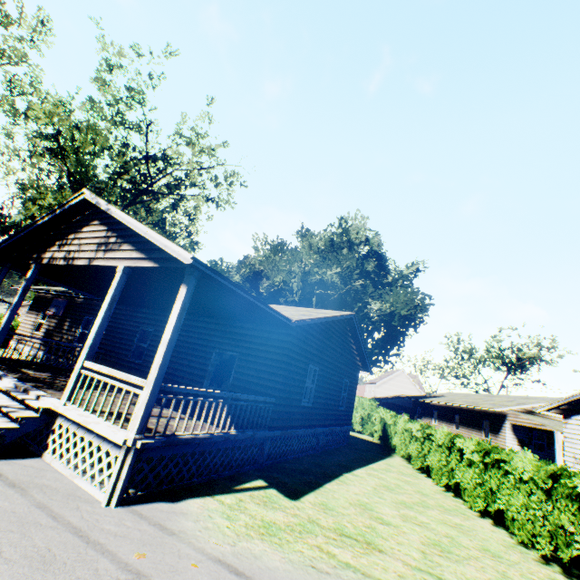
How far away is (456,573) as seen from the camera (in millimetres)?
5586

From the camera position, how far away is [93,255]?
8352 millimetres

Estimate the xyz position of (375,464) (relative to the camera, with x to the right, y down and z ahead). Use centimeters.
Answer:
(407, 828, 1377)

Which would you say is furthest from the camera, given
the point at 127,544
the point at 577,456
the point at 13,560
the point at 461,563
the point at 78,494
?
the point at 577,456

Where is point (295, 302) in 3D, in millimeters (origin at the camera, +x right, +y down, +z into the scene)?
(733, 1521, 36062)

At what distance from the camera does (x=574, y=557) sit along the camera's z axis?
24.0 feet

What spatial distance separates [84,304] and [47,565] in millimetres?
16350

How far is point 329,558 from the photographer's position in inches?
198

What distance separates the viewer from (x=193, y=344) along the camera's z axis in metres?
12.1

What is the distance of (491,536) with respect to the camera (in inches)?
316

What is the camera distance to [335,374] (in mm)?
14672

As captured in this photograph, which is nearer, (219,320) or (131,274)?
(131,274)

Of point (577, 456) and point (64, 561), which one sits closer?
point (64, 561)

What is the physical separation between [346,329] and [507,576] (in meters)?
10.6

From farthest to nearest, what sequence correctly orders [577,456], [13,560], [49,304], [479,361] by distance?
1. [479,361]
2. [49,304]
3. [577,456]
4. [13,560]

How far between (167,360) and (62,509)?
2656 mm

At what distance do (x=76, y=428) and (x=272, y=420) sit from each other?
532cm

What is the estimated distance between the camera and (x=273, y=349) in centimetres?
1038

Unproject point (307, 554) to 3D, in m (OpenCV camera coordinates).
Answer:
(0.31, 4.57, 5.01)

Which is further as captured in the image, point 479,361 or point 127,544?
point 479,361

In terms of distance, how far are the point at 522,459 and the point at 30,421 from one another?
12.7m

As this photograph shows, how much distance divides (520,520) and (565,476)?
6.05ft

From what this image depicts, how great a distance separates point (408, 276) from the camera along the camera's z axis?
138 feet
